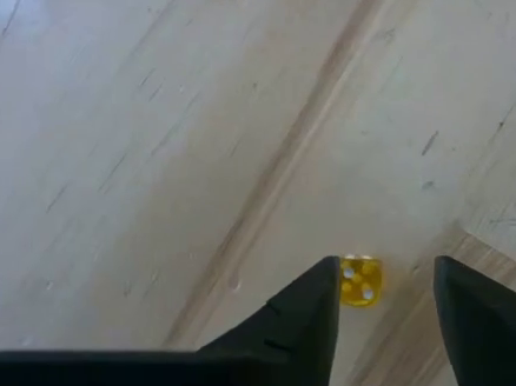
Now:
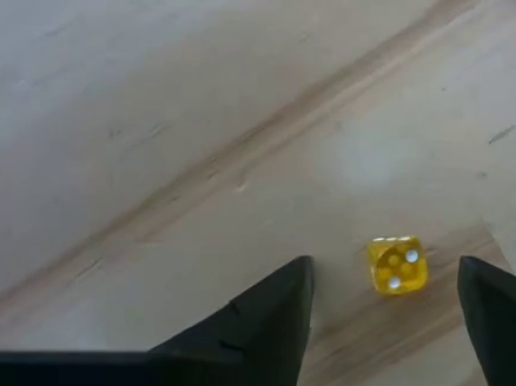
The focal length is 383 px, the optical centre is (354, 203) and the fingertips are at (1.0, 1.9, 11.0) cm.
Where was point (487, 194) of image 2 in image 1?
[442, 198]
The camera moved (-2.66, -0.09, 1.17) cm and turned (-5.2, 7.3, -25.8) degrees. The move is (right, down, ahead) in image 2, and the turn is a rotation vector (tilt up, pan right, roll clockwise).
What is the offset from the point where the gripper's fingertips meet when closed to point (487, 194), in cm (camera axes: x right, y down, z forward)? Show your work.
In image 1: (442, 198)
Lens distortion: small
Corrected for the turn = (442, 198) rotated by (5.2, -7.3, 25.8) degrees = (395, 192)
Shift in x = 395 − 487 = -92 px
Pixels from centre = 395 − 354 = 41 px
Depth = (focal length × move right − pixels from centre × move ahead) / shift = (383 × (-2.66) − 41 × 1.17) / (-92) = (-1018.78 − 47.97) / (-92) = -1066.75 / (-92) = 11.6 cm
Right of the camera = (x − centre x) × depth / focal length = (487 − 354) × 11.6 / 383 = 4.0 cm
Down from the camera = (y − centre y) × depth / focal length = (194 − 203) × 11.6 / 383 = -0.3 cm
From the fingertips = (right, down, depth) − fingertips = (4.0, -0.3, 11.6) − (1.0, 1.9, 11.0) = (3.0, -2.2, 0.6) cm
Between the fingers? no
